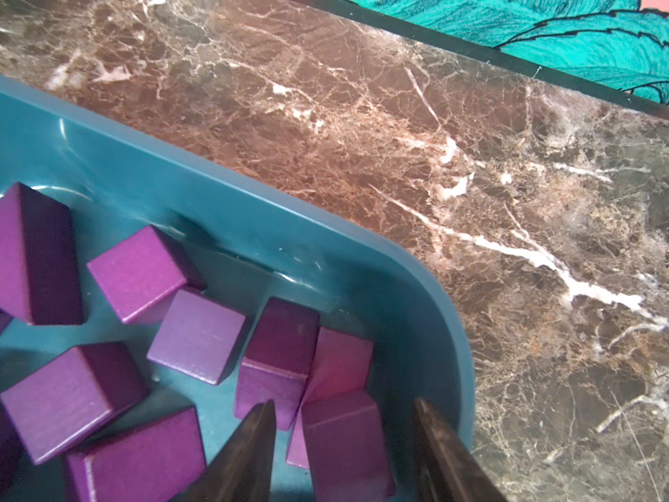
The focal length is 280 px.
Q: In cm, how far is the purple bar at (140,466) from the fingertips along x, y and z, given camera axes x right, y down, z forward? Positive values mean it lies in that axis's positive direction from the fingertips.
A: (-8.3, 2.9, 2.1)
